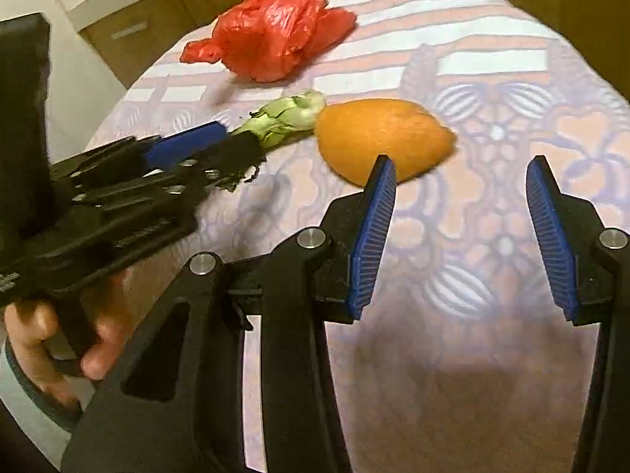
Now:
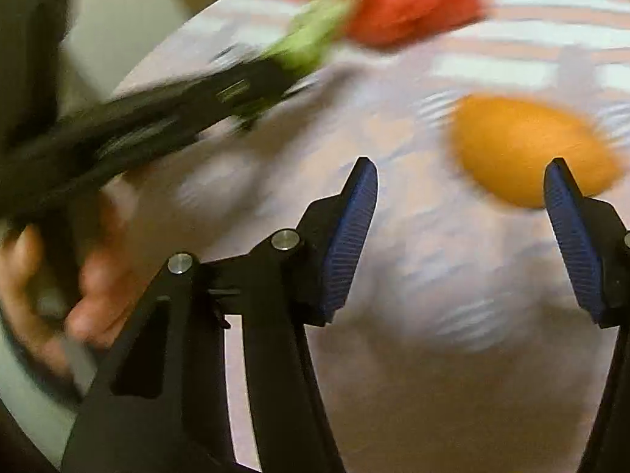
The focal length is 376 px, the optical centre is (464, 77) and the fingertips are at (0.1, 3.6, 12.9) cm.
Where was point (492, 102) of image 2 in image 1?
[340, 107]
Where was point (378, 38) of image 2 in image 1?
[269, 75]
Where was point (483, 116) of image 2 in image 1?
[333, 120]
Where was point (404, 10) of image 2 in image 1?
[285, 47]
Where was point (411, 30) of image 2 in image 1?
[294, 63]
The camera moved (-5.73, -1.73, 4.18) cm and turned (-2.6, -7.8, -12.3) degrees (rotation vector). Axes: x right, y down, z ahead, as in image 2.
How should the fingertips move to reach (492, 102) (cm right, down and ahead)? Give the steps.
Same point in image 1: (340, 107)
Lens distortion: small
Corrected for the turn = (340, 107) rotated by (2.6, 7.8, 12.3) degrees = (393, 68)
Parallax in x = 393 - 492 = -99 px
Pixels from centre = 393 - 464 = -71 px
Depth = (focal length * move right - pixels from centre * move ahead) / parallax = (376 * (-5.73) - (-71) * 4.18) / (-99) = (-2154.48 - (-296.78)) / (-99) = -1857.7 / (-99) = 18.8 cm
Right of the camera = (x - centre x) * depth / focal length = (492 - 464) * 18.8 / 376 = 1.4 cm
Down from the camera = (y - centre y) * depth / focal length = (102 - 77) * 18.8 / 376 = 1.2 cm
From the fingertips = (right, down, depth) - fingertips = (1.4, 1.2, 18.8) - (0.1, 3.6, 12.9) = (1.3, -2.4, 5.9) cm
Between the fingers? no
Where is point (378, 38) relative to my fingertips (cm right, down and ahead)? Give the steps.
Same point in image 1: (269, 75)
Lens distortion: too large to triangulate
Depth by eye: about 23.9 cm
Right of the camera: about -5.6 cm
Down from the camera: about -2.6 cm
From the fingertips = (right, down, depth) - fingertips = (-5.6, -2.6, 23.9) - (0.1, 3.6, 12.9) = (-5.7, -6.2, 11.0) cm
Between the fingers? no
